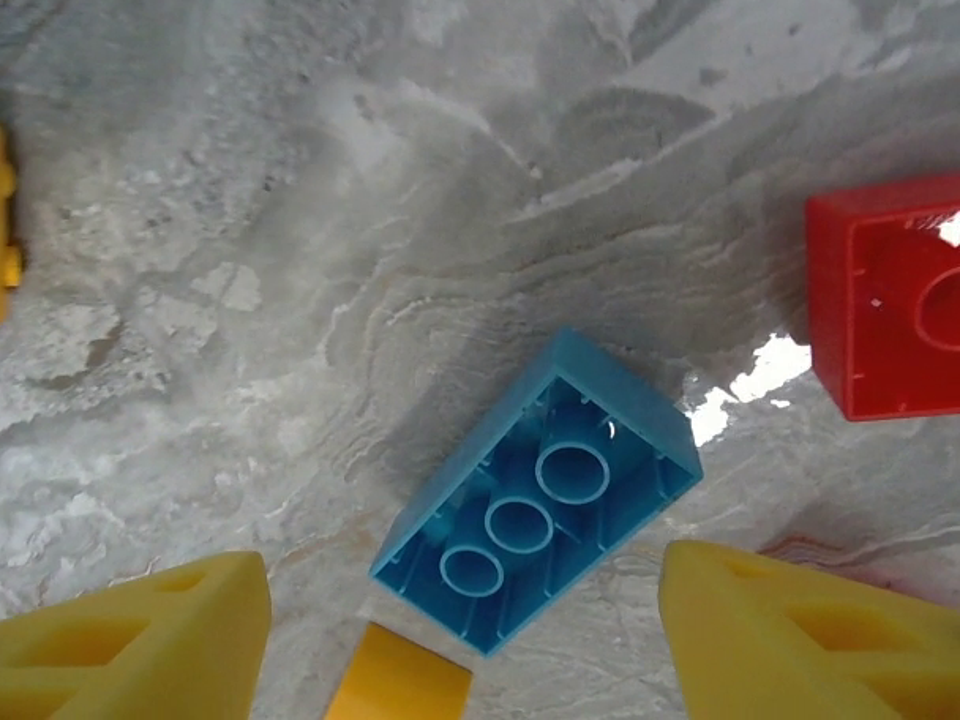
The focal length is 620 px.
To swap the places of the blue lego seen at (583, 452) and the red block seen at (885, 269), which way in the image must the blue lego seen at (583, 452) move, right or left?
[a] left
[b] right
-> b
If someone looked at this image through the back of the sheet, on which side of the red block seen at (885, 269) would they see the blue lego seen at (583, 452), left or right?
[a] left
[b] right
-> b
